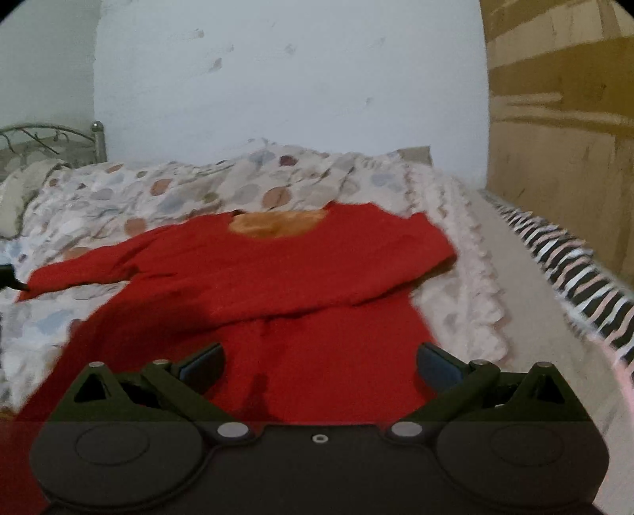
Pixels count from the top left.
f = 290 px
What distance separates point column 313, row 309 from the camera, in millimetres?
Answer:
273 millimetres
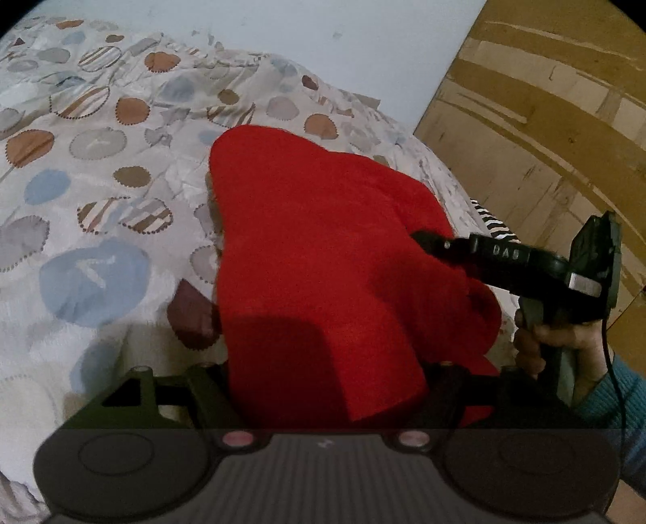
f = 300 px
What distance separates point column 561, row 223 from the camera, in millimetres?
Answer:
749 millimetres
